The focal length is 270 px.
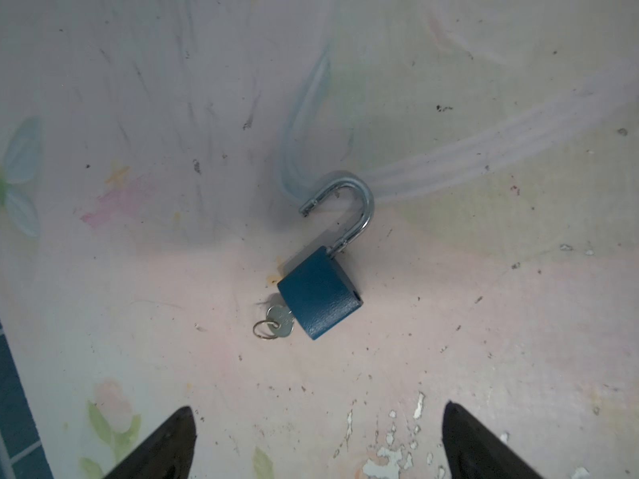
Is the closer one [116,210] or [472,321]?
[472,321]

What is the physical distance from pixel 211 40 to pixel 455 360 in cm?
21.7

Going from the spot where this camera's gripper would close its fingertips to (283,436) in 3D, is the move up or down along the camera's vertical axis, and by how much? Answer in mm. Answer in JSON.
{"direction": "down", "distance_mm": 69}

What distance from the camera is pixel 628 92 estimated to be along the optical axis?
0.118 meters

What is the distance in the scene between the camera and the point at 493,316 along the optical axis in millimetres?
136

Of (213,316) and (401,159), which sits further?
(213,316)

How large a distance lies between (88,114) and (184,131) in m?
0.079

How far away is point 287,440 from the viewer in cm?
17.5

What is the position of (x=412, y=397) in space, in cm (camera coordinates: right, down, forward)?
(5.4, 8.7, 15.1)

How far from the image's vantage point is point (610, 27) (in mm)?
118

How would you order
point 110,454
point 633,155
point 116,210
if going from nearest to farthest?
point 633,155, point 116,210, point 110,454

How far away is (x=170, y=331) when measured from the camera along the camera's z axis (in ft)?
0.630

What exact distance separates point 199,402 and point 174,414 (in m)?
0.026

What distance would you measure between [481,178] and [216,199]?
14.9cm

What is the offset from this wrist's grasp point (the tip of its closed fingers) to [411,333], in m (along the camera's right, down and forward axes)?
(0.053, -0.008, 0.058)

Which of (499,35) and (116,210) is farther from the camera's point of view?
(116,210)

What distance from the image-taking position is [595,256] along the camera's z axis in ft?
0.406

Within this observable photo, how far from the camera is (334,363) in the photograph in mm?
161

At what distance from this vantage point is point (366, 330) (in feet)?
0.507

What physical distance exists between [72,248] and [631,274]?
345 mm

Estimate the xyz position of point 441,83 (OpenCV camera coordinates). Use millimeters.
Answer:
(58, -69, 135)

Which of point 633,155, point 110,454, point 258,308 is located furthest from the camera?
point 110,454

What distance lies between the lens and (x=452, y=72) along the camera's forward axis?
0.133 metres

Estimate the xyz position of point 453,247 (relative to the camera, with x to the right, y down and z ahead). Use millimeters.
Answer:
(69, 5, 139)

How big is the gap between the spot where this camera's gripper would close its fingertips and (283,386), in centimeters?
9.2

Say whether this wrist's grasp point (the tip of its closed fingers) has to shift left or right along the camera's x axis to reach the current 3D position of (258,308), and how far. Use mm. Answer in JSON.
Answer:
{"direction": "left", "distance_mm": 38}

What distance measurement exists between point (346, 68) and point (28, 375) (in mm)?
365
